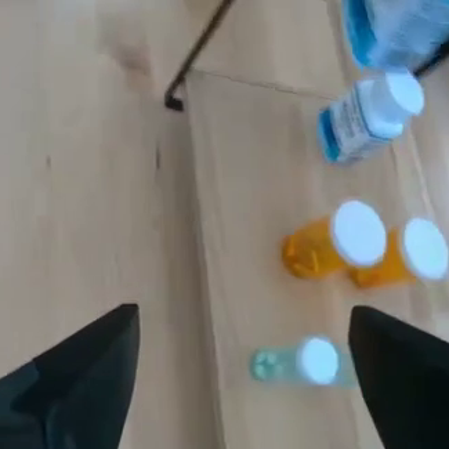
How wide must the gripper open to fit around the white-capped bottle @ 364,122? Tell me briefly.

Around 0.052 m, I'd say.

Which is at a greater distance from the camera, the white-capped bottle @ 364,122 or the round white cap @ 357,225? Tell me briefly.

My answer is the white-capped bottle.

